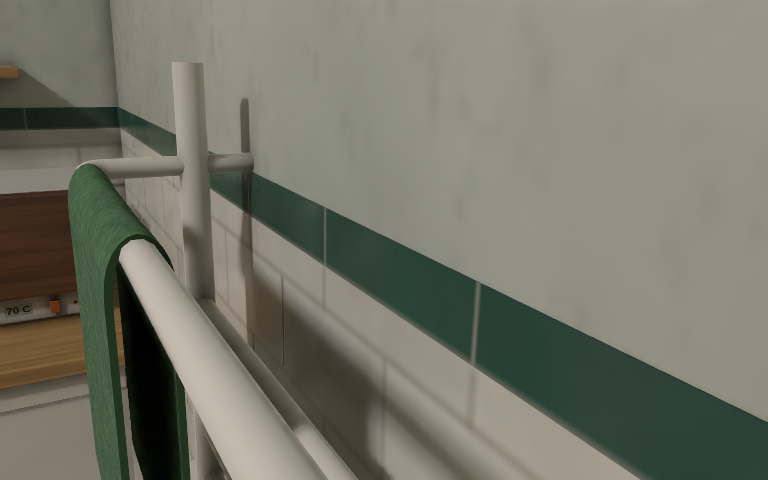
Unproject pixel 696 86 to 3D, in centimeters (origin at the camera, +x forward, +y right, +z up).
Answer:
(21.8, 10.9, 5.4)

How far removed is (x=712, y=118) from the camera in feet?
0.703

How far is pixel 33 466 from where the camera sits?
106.2 cm

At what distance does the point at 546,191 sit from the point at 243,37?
45.2 cm

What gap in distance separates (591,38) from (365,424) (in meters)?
0.336

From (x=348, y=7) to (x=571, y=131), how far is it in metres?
0.226

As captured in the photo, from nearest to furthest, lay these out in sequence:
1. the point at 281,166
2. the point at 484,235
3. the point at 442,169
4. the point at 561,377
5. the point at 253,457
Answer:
the point at 253,457
the point at 561,377
the point at 484,235
the point at 442,169
the point at 281,166

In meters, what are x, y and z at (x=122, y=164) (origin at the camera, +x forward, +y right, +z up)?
(0.591, -0.248, 0.072)

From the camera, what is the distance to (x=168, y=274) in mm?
278

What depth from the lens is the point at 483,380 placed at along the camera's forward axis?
0.344 metres

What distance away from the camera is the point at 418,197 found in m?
0.383

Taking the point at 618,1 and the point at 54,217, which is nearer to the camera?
the point at 618,1

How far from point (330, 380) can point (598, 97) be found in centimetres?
35.8

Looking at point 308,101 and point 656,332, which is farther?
point 308,101

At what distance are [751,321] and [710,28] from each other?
0.328 feet

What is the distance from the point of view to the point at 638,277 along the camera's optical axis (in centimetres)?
24.8

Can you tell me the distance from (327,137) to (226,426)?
34.4cm

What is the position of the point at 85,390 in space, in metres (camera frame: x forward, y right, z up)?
(1.069, -0.512, -0.258)

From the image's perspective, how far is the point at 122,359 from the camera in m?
1.072

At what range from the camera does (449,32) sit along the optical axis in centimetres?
33.7

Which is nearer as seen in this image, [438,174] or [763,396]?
[763,396]

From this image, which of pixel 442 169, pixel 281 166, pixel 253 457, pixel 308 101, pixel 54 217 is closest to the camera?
pixel 253 457

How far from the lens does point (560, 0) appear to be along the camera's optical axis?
0.267m
